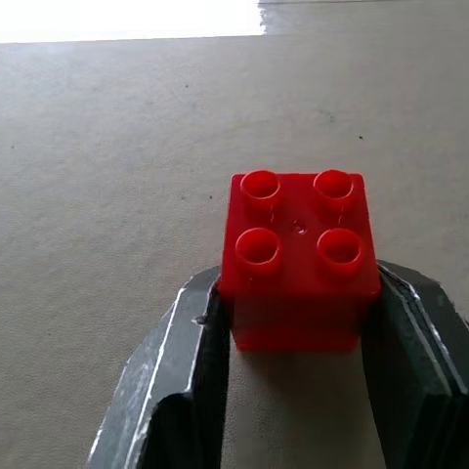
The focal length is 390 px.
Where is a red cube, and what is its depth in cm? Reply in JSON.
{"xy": [297, 258], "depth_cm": 7.8}
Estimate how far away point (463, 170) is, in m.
0.133
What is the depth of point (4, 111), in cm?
17.0
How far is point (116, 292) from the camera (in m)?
0.109
